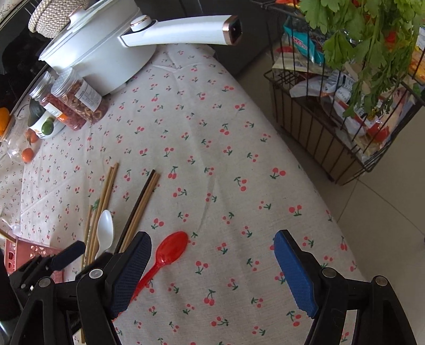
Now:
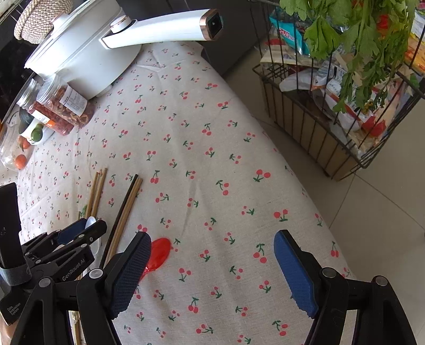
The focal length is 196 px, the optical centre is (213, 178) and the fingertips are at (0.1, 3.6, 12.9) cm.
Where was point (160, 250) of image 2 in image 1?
[176, 244]
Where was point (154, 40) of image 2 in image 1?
[175, 41]
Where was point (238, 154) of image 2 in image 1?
[255, 152]
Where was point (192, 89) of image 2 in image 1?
[209, 91]
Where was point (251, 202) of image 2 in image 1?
[267, 198]
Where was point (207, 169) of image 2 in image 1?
[225, 166]
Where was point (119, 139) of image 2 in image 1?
[135, 136]
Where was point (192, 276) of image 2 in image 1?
[208, 269]
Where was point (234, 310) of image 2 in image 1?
[250, 301]
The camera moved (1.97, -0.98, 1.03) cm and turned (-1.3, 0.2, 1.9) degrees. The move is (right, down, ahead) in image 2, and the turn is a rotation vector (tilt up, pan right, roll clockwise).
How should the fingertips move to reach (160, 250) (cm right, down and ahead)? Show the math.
In image 1: (176, 244)
Lens distortion: too large to triangulate
Depth ≈ 20.3 cm
Right of the camera ≈ -6.0 cm
Down from the camera ≈ 8.1 cm
From the fingertips = (right, down, depth) − fingertips = (-6.0, 8.1, 20.3) − (0.1, 3.6, 12.9) = (-6.1, 4.5, 7.4) cm
Between the fingers? no
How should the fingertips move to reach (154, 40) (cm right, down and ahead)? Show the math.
In image 1: (175, 41)
Lens distortion: too large to triangulate
Depth ≈ 21.6 cm
Right of the camera ≈ -8.3 cm
Down from the camera ≈ -19.5 cm
From the fingertips = (right, down, depth) − fingertips = (-8.3, -19.5, 21.6) − (0.1, 3.6, 12.9) = (-8.4, -23.1, 8.7) cm
Between the fingers? no
